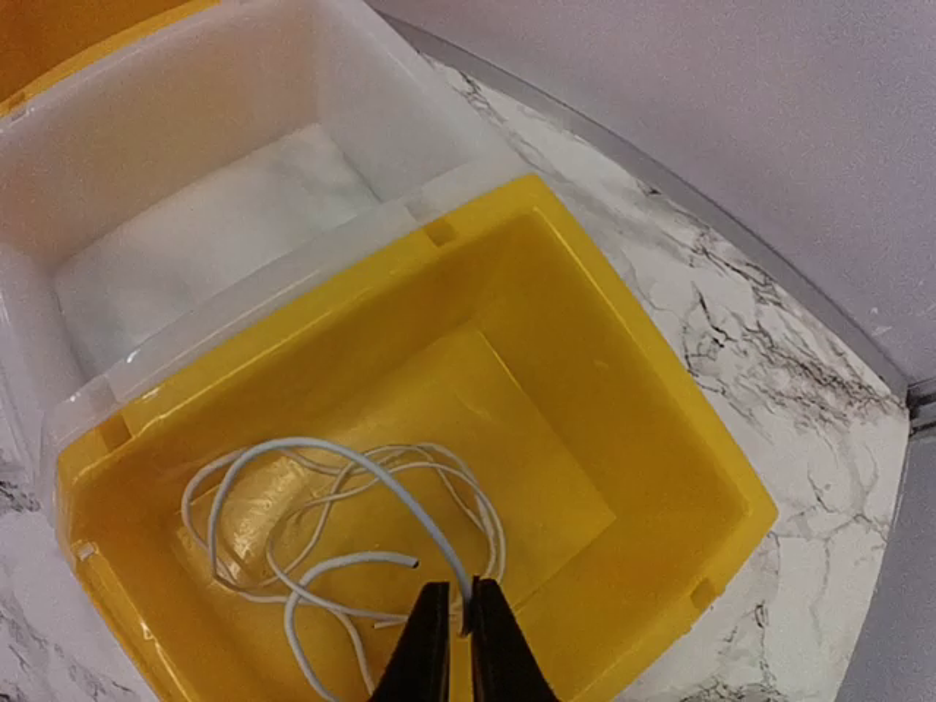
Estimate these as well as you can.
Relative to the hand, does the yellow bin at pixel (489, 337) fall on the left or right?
right
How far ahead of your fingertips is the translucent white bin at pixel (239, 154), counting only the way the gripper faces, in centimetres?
15.6
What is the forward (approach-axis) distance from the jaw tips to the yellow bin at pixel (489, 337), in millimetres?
113
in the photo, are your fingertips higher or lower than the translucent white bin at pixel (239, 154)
lower
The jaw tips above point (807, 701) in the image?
yes
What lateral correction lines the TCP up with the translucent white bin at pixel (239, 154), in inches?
left 3.8
